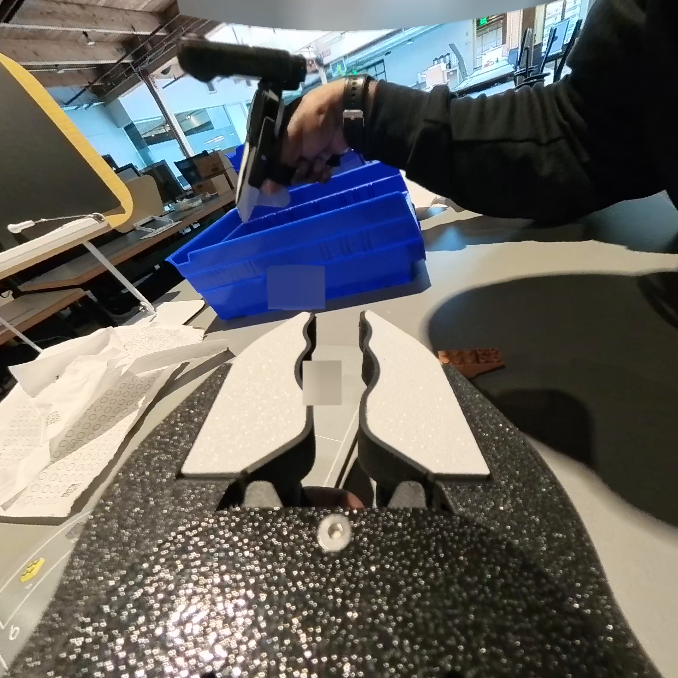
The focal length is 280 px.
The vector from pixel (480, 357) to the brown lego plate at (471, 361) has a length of 7 millimetres.
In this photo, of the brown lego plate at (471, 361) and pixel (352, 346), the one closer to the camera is the brown lego plate at (471, 361).
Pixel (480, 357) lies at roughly 196 millimetres from the camera.
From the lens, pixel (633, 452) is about 144 millimetres away.
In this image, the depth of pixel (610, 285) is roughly 236 millimetres.
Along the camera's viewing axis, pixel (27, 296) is 1580 millimetres out.
